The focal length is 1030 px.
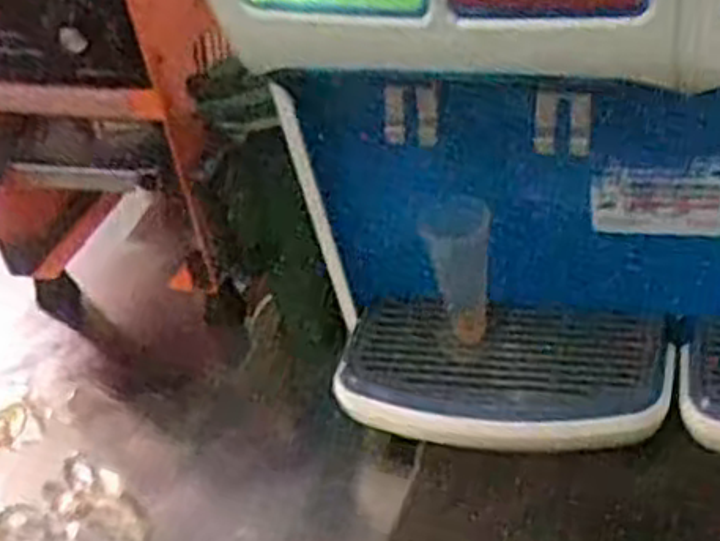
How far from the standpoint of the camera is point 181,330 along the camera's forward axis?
963mm

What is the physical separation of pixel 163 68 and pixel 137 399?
0.294m

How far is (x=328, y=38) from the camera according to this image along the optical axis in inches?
24.09

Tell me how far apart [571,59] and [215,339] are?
18.87 inches

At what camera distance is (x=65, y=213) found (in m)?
0.969

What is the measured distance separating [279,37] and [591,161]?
0.231 metres

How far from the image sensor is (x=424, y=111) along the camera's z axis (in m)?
0.706

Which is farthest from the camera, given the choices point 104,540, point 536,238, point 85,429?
point 85,429

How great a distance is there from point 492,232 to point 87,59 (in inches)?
12.89

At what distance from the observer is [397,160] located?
74.5cm

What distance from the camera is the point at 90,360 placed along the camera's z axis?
96.7 cm

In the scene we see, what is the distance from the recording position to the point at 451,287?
804 mm

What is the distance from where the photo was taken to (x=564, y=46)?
1.863 ft

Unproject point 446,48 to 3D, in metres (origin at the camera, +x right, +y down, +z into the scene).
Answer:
(0.050, -0.126, 0.588)

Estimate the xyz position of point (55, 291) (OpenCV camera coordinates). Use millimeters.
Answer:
(-271, 19, 1026)

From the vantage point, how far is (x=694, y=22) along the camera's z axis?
21.44 inches

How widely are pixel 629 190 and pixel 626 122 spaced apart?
6.8cm

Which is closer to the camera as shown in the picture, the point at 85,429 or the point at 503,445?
the point at 503,445

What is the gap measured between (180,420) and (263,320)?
0.361 feet

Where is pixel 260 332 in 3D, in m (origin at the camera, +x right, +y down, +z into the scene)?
(-0.082, 0.053, 0.933)

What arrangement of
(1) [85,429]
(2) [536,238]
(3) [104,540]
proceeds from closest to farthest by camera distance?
(2) [536,238] → (3) [104,540] → (1) [85,429]

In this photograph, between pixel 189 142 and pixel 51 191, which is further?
pixel 51 191
